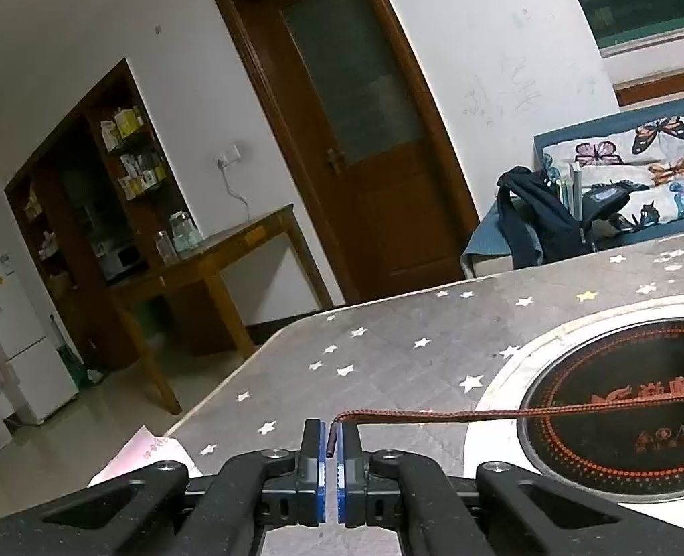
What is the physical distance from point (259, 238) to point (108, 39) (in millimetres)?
1807

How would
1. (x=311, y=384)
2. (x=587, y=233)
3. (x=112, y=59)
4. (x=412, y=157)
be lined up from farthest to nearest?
(x=112, y=59), (x=412, y=157), (x=587, y=233), (x=311, y=384)

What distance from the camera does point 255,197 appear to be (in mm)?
2730

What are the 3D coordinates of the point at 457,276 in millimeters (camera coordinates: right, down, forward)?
(608, -9, 2573)

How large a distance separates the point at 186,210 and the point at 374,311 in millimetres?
2491

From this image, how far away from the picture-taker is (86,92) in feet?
9.746

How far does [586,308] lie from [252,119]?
2.343 meters

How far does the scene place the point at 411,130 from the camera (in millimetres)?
2423

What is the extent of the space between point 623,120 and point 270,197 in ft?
5.987

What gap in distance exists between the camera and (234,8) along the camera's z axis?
2.300 meters

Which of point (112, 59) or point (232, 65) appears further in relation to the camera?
point (112, 59)

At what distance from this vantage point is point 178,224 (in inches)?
106.96

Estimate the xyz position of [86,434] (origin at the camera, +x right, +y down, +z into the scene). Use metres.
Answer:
(-1.682, 1.007, 2.836)

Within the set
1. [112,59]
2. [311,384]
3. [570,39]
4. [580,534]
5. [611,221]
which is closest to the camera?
[580,534]

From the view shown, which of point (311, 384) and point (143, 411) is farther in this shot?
point (143, 411)

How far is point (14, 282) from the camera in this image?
344.7cm

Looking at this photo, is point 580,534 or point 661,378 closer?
point 580,534

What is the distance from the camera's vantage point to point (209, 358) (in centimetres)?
328.7

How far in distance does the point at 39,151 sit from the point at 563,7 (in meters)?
3.774

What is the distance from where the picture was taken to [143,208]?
10.816ft

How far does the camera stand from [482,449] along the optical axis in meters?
0.359

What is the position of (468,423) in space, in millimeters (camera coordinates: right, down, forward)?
(108, 122, 399)

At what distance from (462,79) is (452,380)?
1.848 meters
